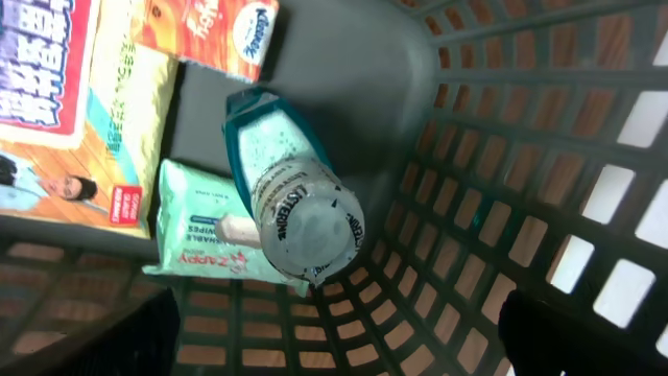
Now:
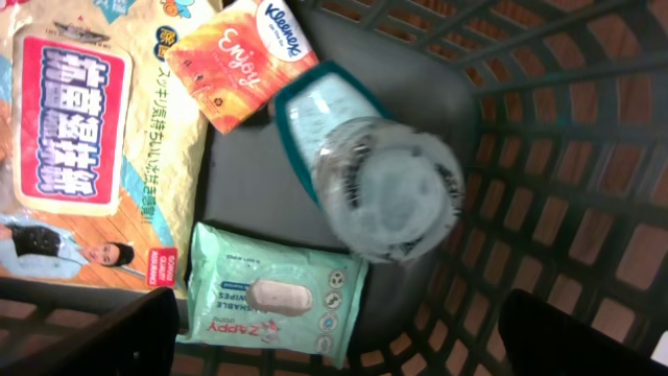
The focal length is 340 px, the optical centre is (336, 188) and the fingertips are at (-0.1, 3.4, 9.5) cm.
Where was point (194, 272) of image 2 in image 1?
[163, 206]
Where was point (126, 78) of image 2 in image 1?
[94, 6]
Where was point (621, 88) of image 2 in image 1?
[553, 37]
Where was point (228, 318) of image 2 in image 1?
[197, 249]
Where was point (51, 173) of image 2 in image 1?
[9, 98]
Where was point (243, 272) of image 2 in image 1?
[212, 206]
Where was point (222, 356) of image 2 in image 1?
[193, 286]
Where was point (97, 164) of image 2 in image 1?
[60, 94]
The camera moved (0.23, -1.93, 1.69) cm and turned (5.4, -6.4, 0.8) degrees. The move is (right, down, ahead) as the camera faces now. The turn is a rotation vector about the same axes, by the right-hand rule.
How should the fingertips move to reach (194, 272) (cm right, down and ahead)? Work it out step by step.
Same point in image 1: (163, 206)
Lens distortion: small
With the camera's turn undone = (163, 206) rotated by (-5.4, 6.4, -0.8) degrees = (208, 239)
Shift in y = 239 − 272 = -33 px
Pixels from centre = 239 − 188 = 51 px
Depth = (focal length × move down − pixels from centre × move ahead) ÷ shift = (340 × (-1.93) − 51 × 1.69) ÷ (-33) = (-656.2 − 86.19) ÷ (-33) = -742.39 ÷ (-33) = 22.5 cm
Right of the camera = (x − centre x) × depth ÷ focal length = (194 − 336) × 22.5 ÷ 340 = -9.4 cm
Down from the camera = (y − centre y) × depth ÷ focal length = (272 − 188) × 22.5 ÷ 340 = 5.6 cm
From the fingertips = (right, down, depth) − fingertips = (-9.4, 5.6, 22.5) − (-0.1, 3.4, 9.5) = (-9.3, 2.2, 13.0) cm
If I closed now, would that point be between the fingertips? no
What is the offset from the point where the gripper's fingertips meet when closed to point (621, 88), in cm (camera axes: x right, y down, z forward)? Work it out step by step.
Same point in image 1: (553, 37)
Lens distortion: small
With the camera's turn undone = (553, 37) rotated by (-5.4, 6.4, -0.8) degrees = (599, 60)
Shift in y = 60 − 88 = -28 px
Pixels from centre = 60 − 188 = -128 px
Depth = (focal length × move down − pixels from centre × move ahead) ÷ shift = (340 × (-1.93) − (-128) × 1.69) ÷ (-28) = (-656.2 − (-216.32)) ÷ (-28) = -439.88 ÷ (-28) = 15.7 cm
Right of the camera ≈ 13.3 cm
Down from the camera ≈ -4.7 cm
From the fingertips = (right, down, depth) − fingertips = (13.3, -4.7, 15.7) − (-0.1, 3.4, 9.5) = (13.4, -8.1, 6.2) cm
If I closed now, would that point be between the fingertips? no
